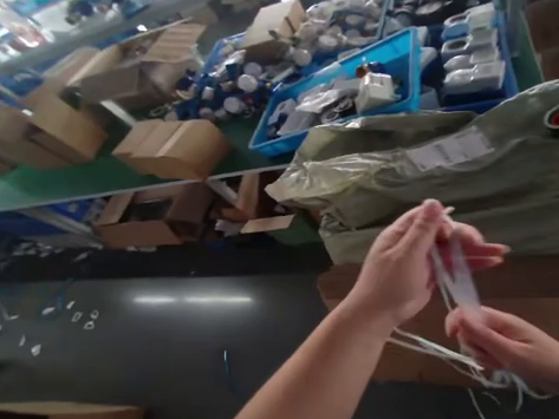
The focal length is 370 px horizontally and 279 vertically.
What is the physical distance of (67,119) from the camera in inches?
82.94

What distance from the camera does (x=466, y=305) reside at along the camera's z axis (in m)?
0.301

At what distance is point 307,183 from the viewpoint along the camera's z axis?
846 millimetres

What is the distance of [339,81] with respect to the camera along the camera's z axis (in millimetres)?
1235

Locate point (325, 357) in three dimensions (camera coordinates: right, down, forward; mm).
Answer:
(36, 159, 275)

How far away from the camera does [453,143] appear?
878 mm

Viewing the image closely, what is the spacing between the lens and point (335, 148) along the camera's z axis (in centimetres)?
109.5

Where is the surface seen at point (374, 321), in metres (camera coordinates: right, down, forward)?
(0.077, 0.121, 0.277)

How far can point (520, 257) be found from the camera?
3.101 ft

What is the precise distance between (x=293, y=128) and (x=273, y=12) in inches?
33.86

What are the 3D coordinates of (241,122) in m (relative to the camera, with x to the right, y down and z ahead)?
(-0.142, -0.453, 1.636)

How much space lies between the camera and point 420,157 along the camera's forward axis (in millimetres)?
892

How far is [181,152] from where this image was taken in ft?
4.592

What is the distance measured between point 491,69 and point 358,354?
3.597 feet
